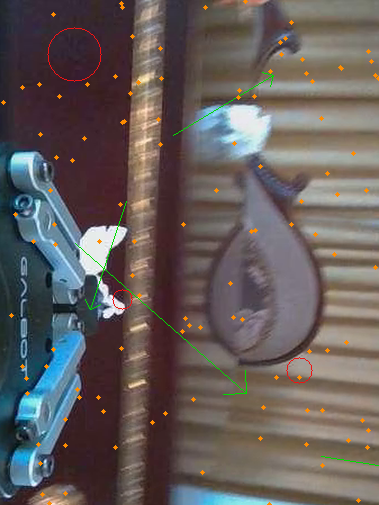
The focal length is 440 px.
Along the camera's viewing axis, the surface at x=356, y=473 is 7.7ft out.
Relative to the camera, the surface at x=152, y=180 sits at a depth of 1.0ft.
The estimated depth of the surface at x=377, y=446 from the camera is 7.6ft.
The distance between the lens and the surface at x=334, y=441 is 7.8ft.
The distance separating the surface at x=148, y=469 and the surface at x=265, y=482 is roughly 8.0ft.
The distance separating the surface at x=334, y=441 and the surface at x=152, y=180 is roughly 8.1ft.
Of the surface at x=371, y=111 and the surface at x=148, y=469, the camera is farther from the surface at x=371, y=111.
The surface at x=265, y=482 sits 7.9ft from the camera.
